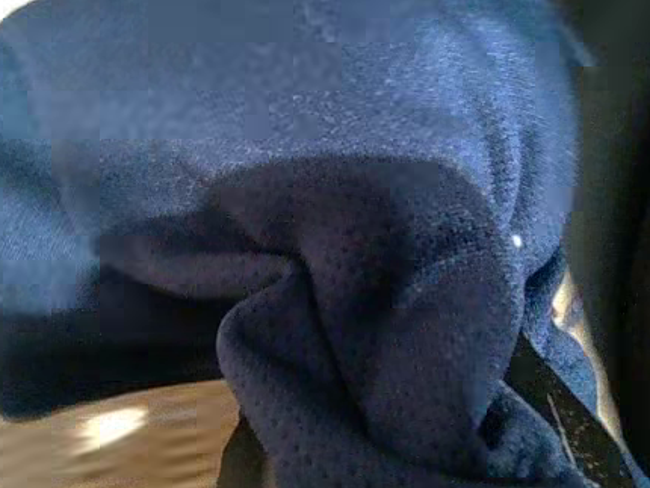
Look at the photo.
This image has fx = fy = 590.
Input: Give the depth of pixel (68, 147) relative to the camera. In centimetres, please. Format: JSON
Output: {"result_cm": 13.5}
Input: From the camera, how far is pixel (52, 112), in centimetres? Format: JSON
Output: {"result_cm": 13.7}
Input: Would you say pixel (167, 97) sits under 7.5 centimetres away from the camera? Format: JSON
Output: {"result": false}
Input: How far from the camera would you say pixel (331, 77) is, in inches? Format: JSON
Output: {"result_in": 4.7}
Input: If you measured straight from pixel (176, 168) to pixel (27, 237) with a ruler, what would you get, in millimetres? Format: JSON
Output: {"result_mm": 48}
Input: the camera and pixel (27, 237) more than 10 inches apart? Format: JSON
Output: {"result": false}
